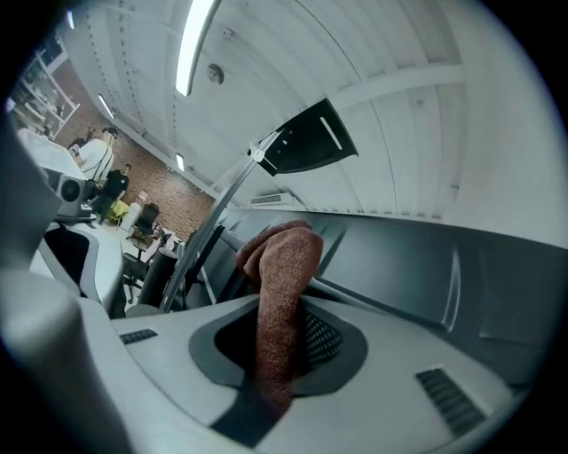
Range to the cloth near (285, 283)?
8.5cm
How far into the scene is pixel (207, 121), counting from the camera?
166.0cm
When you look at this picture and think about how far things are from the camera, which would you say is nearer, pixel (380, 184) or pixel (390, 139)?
Pixel (390, 139)
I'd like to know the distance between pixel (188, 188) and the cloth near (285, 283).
480.5cm
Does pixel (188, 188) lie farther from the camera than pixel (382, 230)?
Yep
